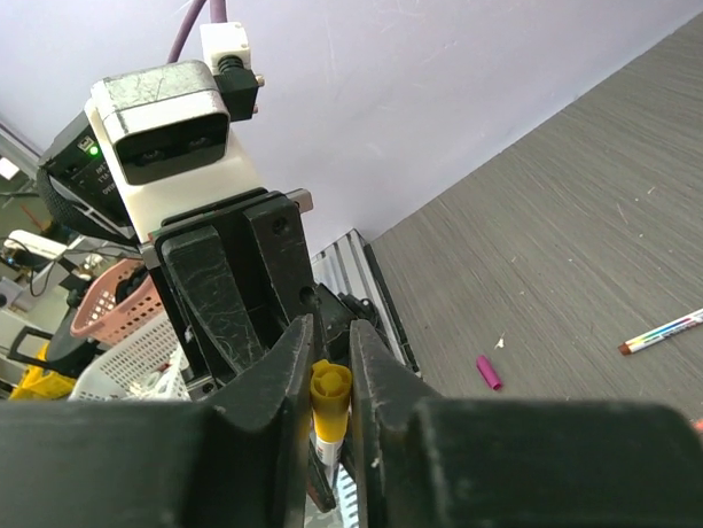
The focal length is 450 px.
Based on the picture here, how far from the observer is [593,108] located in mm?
667

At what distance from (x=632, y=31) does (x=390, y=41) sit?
390 mm

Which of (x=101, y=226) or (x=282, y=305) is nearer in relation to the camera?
(x=282, y=305)

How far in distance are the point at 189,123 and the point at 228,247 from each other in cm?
5.5

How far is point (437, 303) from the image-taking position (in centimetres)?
60.1

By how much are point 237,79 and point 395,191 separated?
2.136 ft

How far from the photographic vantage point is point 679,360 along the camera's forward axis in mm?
392

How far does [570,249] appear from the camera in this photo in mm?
533

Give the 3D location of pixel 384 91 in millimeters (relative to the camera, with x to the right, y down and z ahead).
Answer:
(51, -268, 704)

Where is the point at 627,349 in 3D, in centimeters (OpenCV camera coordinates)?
(25.4, 7.9, 41.6)

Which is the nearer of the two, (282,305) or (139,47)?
(282,305)

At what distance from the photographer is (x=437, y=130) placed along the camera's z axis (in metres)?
0.756

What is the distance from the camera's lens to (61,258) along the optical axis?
27.99 inches

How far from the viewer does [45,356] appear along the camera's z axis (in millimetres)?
1554

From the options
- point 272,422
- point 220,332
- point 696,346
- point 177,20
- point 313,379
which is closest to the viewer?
point 272,422

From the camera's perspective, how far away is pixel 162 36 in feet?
1.989

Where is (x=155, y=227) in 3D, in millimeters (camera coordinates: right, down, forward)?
(-82, -15, 187)

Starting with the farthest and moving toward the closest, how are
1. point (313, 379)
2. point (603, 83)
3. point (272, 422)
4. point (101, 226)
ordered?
point (603, 83) > point (101, 226) > point (313, 379) > point (272, 422)

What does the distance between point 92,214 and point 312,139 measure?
0.524m

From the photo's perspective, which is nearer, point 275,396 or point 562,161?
point 275,396

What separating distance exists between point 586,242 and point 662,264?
0.274ft

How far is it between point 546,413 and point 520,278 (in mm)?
548

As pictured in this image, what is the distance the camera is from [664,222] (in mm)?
484
